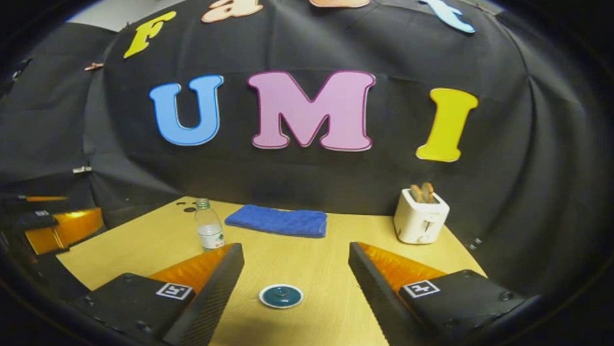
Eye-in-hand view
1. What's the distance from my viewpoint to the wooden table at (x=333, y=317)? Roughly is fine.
That's 34 cm.
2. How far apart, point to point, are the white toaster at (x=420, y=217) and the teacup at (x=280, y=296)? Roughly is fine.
That's roughly 45 cm.
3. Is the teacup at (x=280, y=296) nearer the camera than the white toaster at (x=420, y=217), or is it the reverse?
The nearer one is the teacup.
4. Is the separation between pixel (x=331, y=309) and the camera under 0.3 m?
nope
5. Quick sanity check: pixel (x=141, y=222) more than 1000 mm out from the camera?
nope
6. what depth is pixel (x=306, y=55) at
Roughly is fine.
I'd estimate 58 cm.
